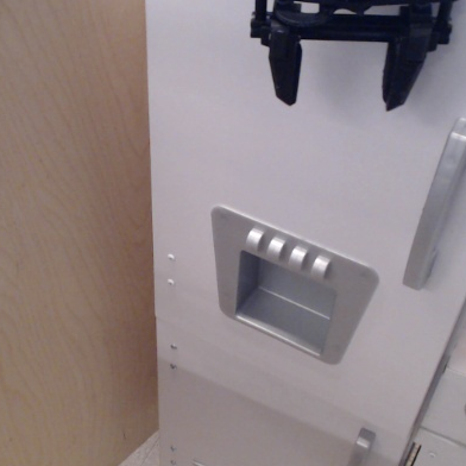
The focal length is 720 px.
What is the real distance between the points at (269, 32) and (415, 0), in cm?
7.4
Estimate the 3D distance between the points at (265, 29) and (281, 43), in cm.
1.3
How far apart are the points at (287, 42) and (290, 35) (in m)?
0.005
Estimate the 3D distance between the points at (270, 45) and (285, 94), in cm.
3.3
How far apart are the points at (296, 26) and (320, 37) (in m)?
0.015
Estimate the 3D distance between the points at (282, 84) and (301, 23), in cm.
3.5
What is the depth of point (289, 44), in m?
0.376
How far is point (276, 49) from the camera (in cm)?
38.0
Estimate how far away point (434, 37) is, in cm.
37.0
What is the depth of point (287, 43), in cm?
37.6
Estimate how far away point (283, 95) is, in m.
0.405
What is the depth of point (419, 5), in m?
0.366
